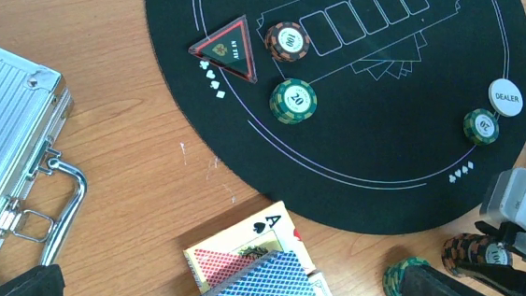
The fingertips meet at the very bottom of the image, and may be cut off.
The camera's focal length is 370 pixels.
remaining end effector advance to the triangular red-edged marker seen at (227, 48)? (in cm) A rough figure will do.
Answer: 29
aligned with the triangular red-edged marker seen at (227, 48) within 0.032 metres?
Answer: yes
